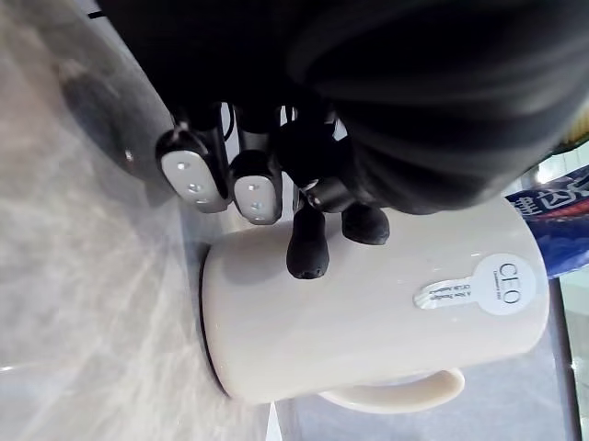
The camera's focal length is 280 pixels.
The point at column 171, row 315 has a depth from the camera of 85 mm.
From the lens, the point at column 121, row 208 is about 69 mm away.
Measured from the camera, the point at column 436, row 326 is 107 mm away.
The depth at the point at column 139, row 189 is 79 mm.
